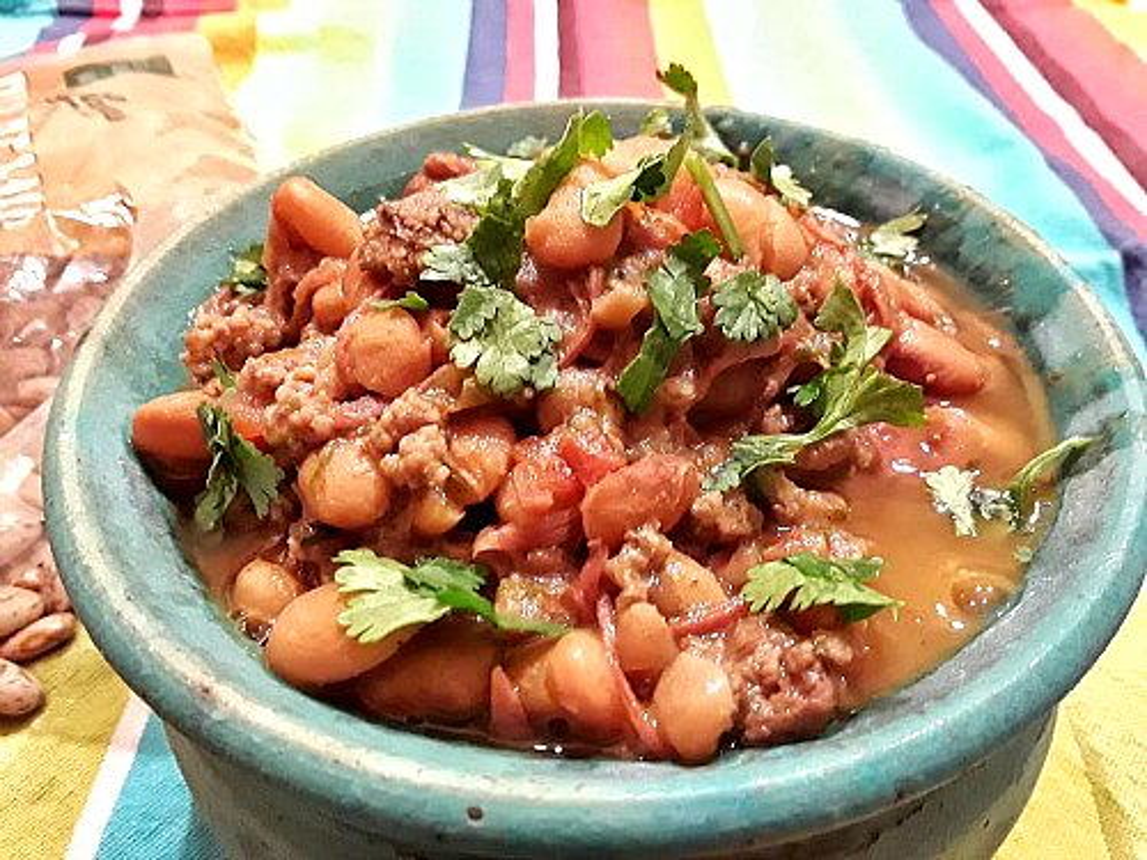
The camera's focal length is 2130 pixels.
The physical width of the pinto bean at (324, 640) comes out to 11 millimeters.
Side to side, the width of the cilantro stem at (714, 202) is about 2 millimeters.
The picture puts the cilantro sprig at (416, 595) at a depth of 241 millimeters.
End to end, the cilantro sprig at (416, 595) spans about 26 millimeters.
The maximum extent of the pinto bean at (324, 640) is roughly 16 millimeters.
